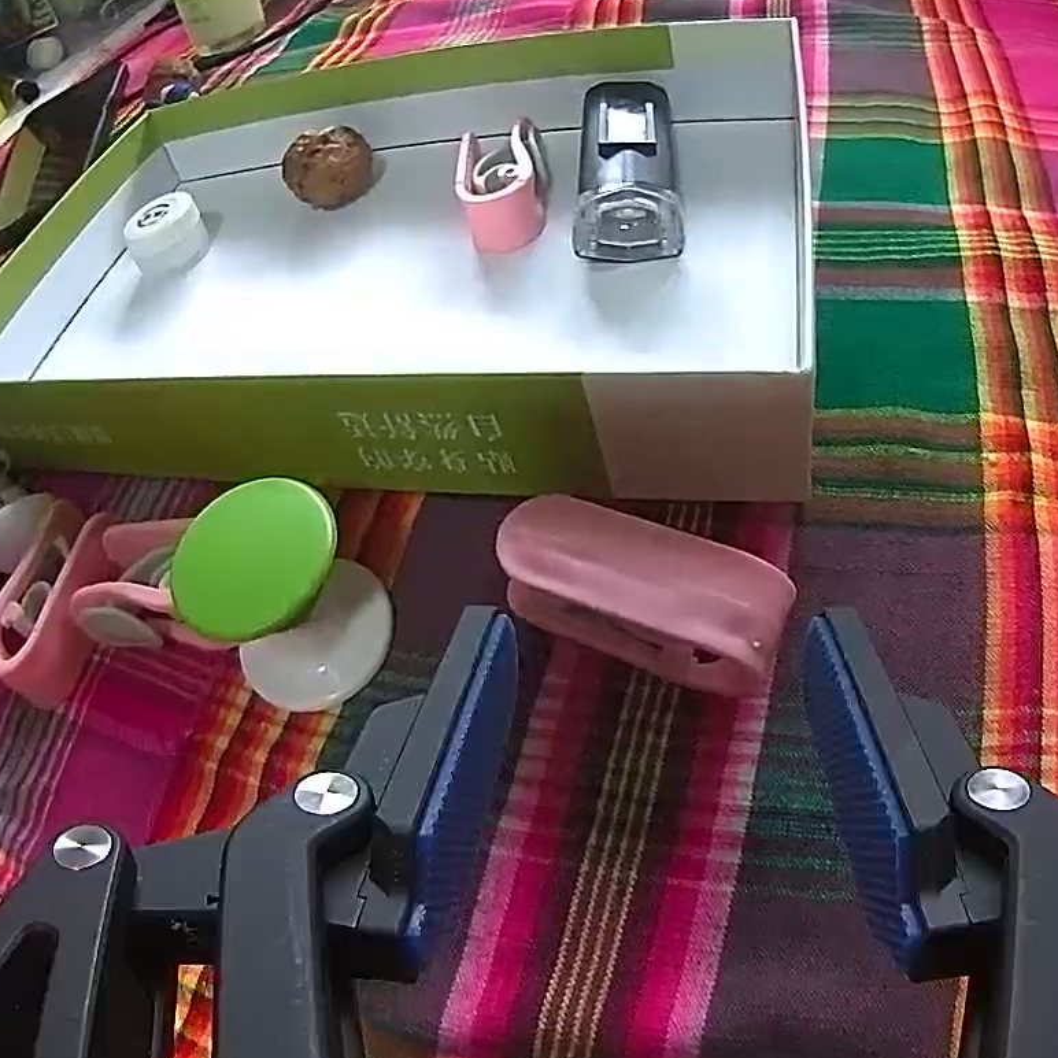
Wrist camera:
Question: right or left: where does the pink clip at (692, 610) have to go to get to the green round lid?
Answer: Left

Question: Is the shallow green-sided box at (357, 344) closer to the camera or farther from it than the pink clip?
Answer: Farther

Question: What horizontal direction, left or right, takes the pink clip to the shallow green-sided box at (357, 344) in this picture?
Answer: Left

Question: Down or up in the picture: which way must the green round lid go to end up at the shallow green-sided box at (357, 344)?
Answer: Up

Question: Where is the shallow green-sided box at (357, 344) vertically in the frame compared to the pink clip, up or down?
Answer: Up

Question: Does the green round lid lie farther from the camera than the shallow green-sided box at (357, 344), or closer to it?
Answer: Closer

